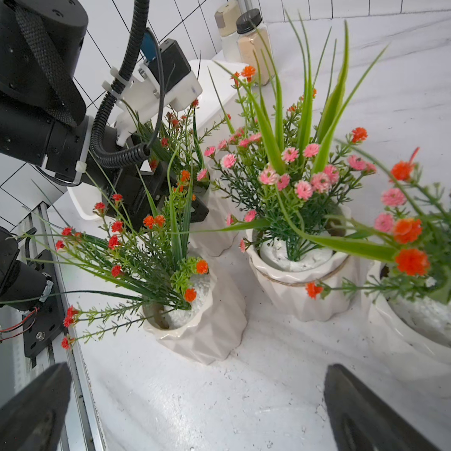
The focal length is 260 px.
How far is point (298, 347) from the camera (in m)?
0.236
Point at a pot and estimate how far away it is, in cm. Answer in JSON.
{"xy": [205, 340], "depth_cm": 22.2}
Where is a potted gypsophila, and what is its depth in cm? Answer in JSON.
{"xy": [321, 168], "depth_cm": 14.8}
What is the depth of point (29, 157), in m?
0.202
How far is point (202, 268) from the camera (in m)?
0.195
